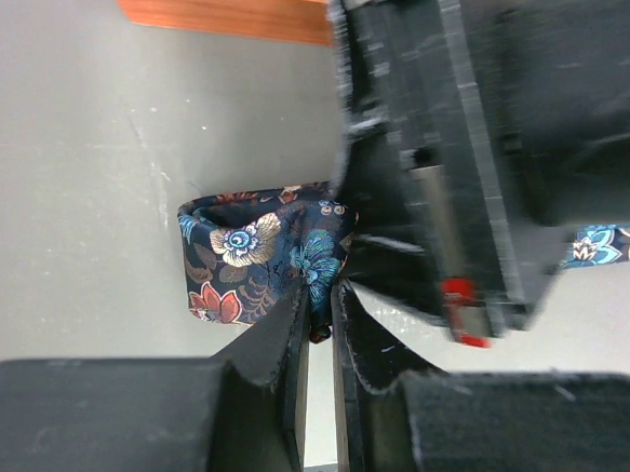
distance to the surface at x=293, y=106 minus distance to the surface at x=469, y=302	8.9 centimetres
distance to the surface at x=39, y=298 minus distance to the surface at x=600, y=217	9.6 centimetres
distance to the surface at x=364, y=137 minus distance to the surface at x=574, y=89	4.8 centimetres
